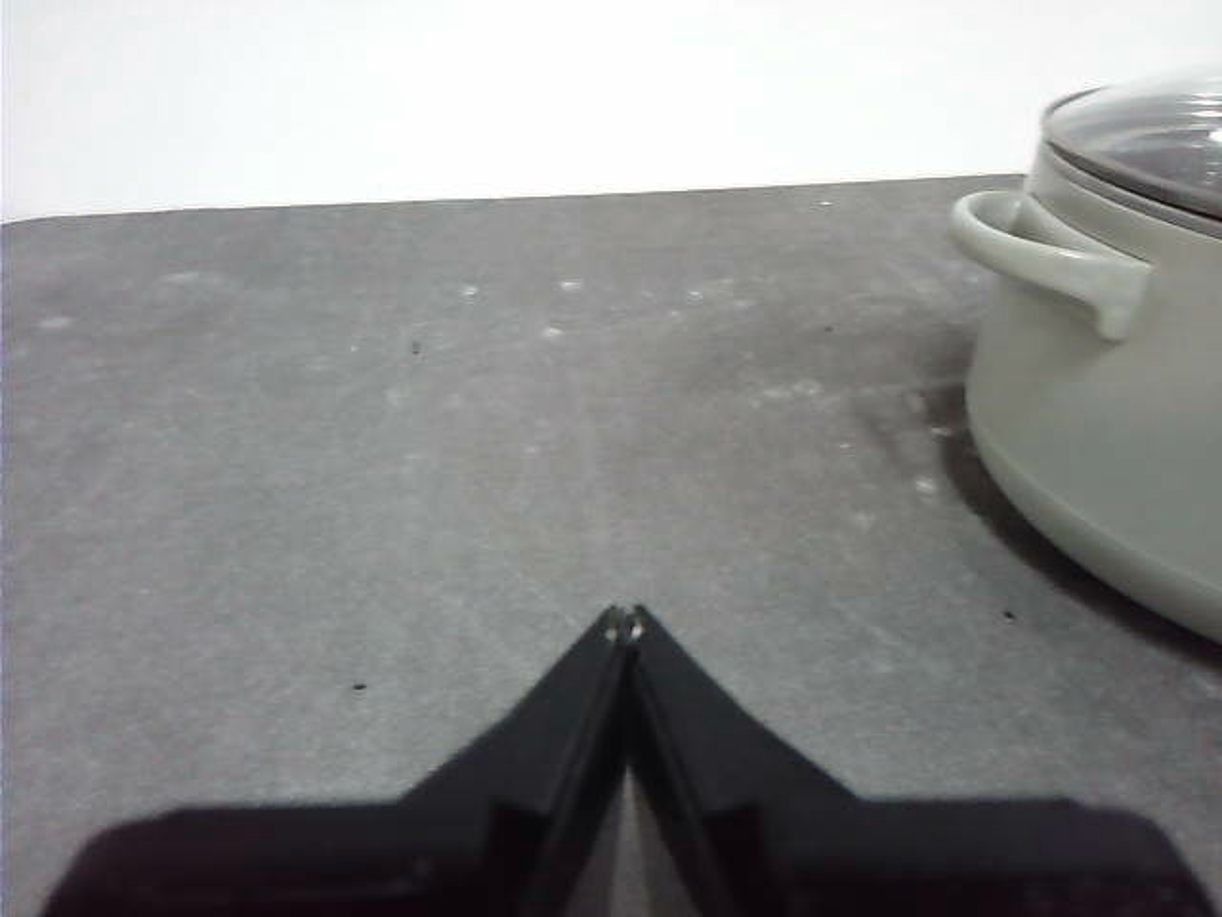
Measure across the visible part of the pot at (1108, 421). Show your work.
True span ≈ 18.0 cm
Edges: (1086, 90), (1086, 568)
Span in pixels = 568 - 90 = 478 px
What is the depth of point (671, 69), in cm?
69.8
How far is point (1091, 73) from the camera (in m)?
0.752
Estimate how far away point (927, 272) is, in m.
0.575
